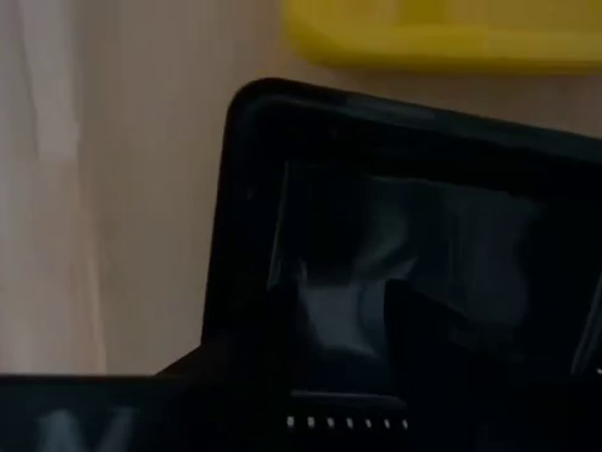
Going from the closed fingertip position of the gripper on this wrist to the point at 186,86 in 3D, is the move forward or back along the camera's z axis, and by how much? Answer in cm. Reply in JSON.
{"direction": "forward", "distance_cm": 15.5}

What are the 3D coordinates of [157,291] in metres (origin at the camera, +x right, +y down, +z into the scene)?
(-0.103, 0.047, 0.293)

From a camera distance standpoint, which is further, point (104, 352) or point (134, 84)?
point (104, 352)

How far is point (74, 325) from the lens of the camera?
291mm

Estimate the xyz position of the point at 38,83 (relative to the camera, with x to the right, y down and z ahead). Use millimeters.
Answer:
(-162, -88, 253)

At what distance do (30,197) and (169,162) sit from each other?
0.304 feet

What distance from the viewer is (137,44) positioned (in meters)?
0.254

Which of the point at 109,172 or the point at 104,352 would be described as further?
the point at 104,352

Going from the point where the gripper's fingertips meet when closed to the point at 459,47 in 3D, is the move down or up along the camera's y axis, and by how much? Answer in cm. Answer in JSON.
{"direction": "up", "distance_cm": 5.0}

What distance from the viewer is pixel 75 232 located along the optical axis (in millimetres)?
277

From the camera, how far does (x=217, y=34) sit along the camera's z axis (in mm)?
259

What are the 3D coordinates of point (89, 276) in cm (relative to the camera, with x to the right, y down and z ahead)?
(-14.7, 3.6, 28.5)

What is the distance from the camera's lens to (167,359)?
306 millimetres

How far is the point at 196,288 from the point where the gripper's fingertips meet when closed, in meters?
0.208

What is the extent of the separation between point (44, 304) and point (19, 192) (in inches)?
3.11

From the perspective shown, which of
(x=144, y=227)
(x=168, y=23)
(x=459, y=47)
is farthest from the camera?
(x=144, y=227)

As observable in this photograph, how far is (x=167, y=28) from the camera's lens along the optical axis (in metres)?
0.254

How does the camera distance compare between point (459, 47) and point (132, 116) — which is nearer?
point (459, 47)

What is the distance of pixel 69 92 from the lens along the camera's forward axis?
0.256 m

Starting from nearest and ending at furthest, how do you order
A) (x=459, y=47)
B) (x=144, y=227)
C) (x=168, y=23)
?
(x=459, y=47) → (x=168, y=23) → (x=144, y=227)

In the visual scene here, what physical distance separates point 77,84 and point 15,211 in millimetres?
93

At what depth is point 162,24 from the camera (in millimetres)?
254

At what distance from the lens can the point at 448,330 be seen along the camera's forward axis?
0.245ft

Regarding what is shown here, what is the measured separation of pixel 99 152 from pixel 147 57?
6.8cm

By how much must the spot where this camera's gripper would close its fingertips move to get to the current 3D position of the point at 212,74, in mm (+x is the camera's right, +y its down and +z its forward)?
(-70, -118, 155)

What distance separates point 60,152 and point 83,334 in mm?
129

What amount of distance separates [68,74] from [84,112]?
0.024m
